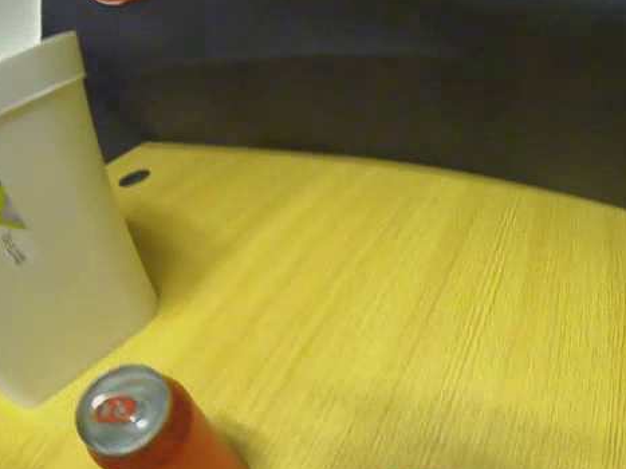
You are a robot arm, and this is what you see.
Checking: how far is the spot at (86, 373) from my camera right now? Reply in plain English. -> From the viewpoint of this photo, the spot at (86, 373) is 30.1 cm away.
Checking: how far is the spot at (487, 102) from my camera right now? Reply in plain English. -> From the viewpoint of this photo, the spot at (487, 102) is 39.5 cm away.
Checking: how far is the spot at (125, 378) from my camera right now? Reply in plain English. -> From the viewpoint of this photo, the spot at (125, 378) is 15.8 cm away.
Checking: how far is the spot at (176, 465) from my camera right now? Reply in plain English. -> From the viewpoint of this photo, the spot at (176, 465) is 14.3 cm away.
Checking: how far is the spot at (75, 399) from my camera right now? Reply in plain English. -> From the viewpoint of this photo, the spot at (75, 399) is 28.0 cm away.
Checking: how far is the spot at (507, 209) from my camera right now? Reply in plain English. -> From the viewpoint of this photo, the spot at (507, 209) is 40.3 cm away.
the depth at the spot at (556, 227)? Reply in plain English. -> As far as I can tell, the spot at (556, 227) is 37.1 cm from the camera.
